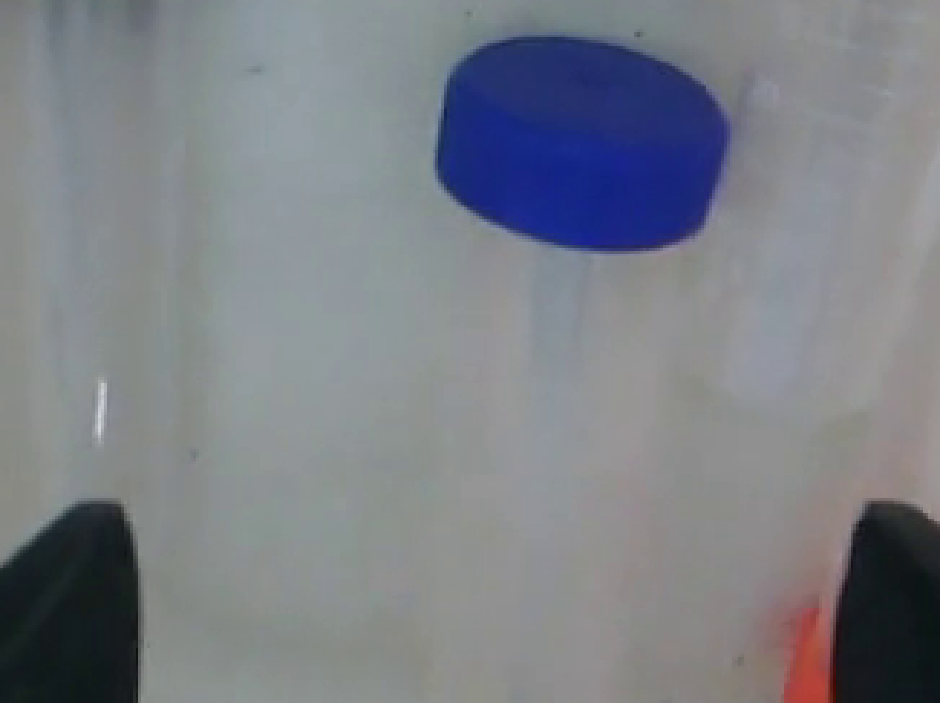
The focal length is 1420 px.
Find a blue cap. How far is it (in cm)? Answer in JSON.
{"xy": [581, 145], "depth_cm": 16.0}
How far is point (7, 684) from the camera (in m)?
0.088
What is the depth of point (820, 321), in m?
0.198
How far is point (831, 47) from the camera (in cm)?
18.3
